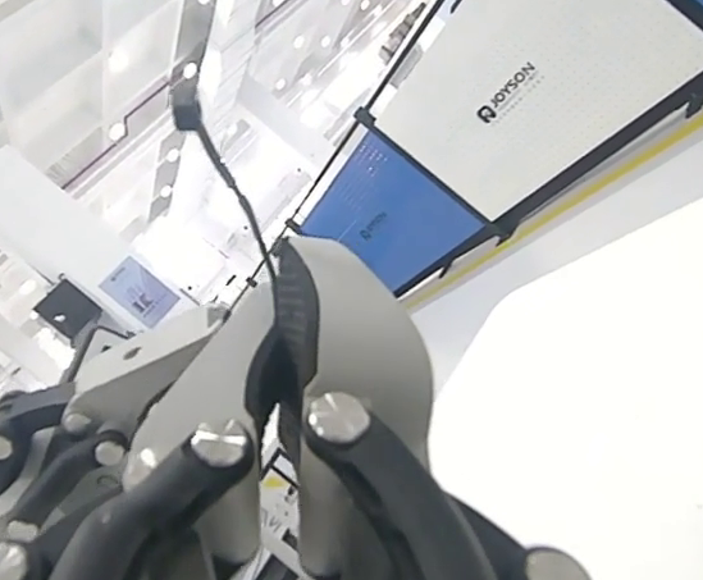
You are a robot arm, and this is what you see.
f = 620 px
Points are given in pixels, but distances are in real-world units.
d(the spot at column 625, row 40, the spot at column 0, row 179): 5.5 m
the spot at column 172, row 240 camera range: 7.4 m
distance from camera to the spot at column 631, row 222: 2.1 m
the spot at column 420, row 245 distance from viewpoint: 3.6 m
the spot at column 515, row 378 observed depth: 0.5 m
